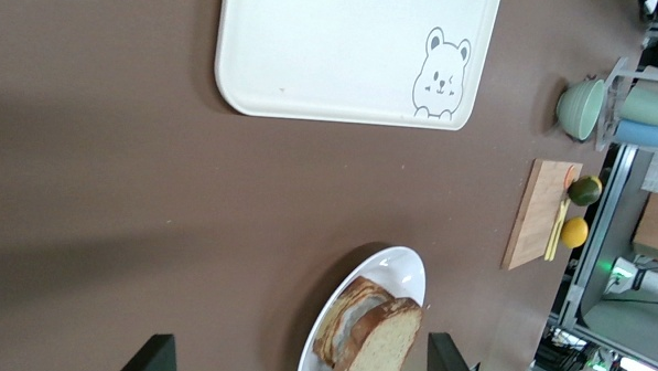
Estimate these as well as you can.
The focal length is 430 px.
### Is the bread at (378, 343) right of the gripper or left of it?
right

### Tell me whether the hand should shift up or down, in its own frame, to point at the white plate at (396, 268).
down

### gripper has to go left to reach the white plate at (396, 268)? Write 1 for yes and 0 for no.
0

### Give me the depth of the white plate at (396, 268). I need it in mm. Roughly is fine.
about 520 millimeters

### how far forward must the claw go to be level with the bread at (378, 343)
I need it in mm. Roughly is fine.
about 275 millimeters

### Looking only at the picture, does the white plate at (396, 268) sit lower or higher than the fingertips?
higher

